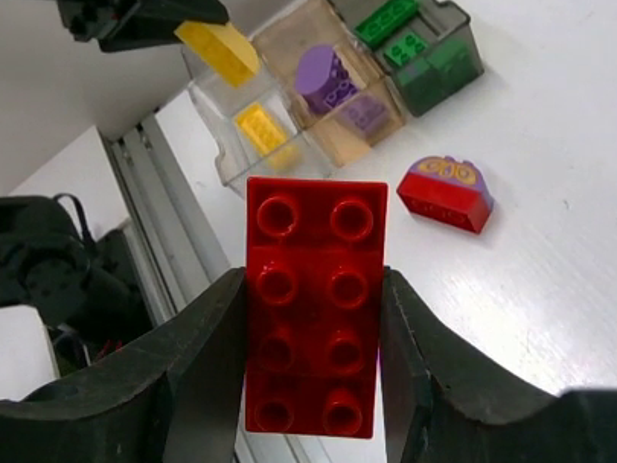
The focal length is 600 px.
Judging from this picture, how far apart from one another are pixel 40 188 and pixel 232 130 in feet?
0.930

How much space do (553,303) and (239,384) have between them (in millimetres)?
310

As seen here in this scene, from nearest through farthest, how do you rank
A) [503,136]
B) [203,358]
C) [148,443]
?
[148,443] < [203,358] < [503,136]

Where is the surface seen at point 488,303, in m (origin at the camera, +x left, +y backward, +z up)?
(-0.123, -0.406, -0.049)

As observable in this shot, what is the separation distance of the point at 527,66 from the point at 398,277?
1.370ft

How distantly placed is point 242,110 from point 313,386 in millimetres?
525

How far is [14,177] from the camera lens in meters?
0.756

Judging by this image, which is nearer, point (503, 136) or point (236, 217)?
point (503, 136)

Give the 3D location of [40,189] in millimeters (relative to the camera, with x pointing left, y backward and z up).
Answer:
(326, -739, 51)

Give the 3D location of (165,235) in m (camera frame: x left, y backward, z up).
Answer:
(0.144, -0.613, -0.003)

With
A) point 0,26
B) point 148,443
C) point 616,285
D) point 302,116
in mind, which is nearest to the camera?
point 148,443

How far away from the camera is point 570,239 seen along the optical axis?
0.400 metres

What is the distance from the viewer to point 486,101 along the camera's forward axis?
0.492 metres

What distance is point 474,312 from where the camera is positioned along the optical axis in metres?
0.408

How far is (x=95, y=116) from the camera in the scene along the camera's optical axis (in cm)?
74.8

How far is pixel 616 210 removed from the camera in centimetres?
39.4

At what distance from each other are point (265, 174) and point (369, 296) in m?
0.383

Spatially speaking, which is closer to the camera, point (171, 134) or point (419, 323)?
point (419, 323)

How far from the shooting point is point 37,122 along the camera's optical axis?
72.3cm

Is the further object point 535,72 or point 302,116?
point 302,116

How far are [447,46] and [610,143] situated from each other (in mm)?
147

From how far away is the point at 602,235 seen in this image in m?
0.391

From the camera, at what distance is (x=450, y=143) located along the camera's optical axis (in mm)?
490
